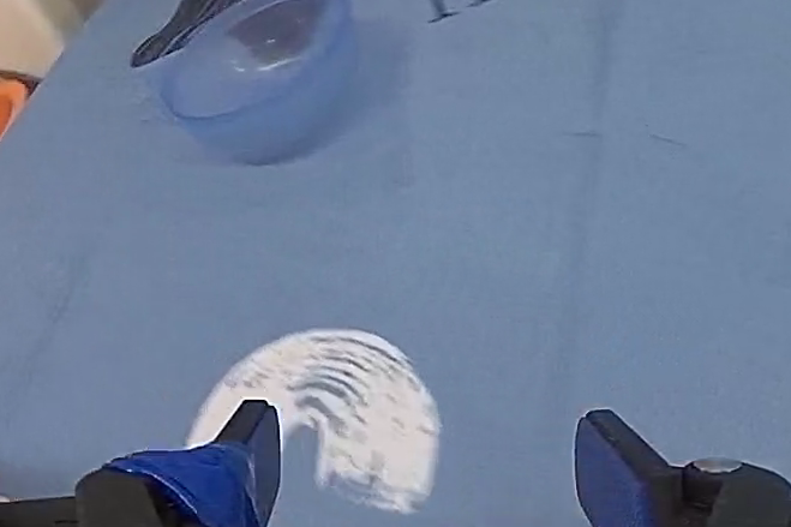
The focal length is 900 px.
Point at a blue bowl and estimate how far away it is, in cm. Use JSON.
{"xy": [246, 63], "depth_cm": 45.7}
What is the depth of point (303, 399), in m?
0.32
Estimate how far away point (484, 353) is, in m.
0.30
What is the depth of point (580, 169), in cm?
34.6
